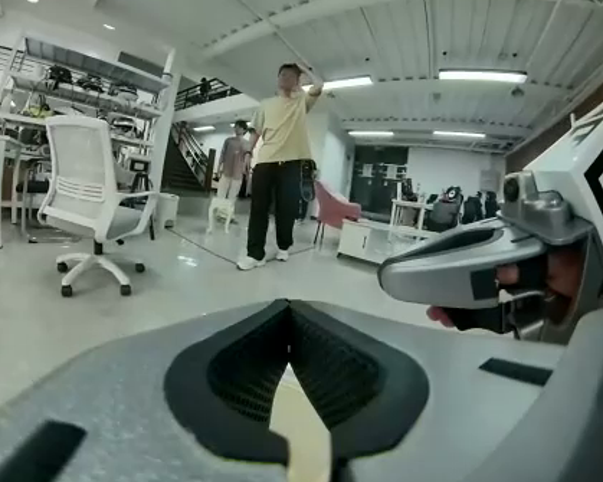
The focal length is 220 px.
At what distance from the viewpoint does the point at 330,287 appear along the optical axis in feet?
5.42

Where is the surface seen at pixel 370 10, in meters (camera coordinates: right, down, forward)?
(0.879, -2.584, 1.582)

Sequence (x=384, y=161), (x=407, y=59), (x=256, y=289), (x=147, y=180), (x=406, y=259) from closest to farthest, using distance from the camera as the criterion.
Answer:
(x=406, y=259) < (x=256, y=289) < (x=147, y=180) < (x=407, y=59) < (x=384, y=161)

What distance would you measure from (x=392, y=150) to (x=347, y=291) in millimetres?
4805

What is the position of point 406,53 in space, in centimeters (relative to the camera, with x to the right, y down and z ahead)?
(161.7, -262.3, 226.3)

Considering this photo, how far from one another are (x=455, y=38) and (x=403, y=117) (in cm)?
305.3

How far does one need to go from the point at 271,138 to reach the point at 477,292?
70.68 inches

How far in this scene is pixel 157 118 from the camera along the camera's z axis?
2.31 metres

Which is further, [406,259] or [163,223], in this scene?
[163,223]

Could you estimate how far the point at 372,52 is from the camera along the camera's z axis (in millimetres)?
2390

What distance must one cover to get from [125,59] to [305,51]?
622.6cm

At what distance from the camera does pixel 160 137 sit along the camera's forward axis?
2.46 m

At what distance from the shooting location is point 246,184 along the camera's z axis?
228.24 inches

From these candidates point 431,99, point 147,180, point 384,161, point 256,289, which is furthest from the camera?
point 384,161

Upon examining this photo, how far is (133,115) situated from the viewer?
204.0cm

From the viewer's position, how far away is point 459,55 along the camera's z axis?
197.3cm

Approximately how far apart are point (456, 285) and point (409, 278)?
29 millimetres

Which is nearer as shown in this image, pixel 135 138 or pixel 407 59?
pixel 135 138

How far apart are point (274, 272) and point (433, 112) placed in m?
5.13

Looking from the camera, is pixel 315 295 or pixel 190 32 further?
pixel 190 32

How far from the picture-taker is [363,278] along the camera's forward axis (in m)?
1.93

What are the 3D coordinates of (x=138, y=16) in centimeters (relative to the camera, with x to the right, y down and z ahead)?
(-230.2, -302.7, 151.1)

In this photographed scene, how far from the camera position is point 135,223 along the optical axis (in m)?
1.00
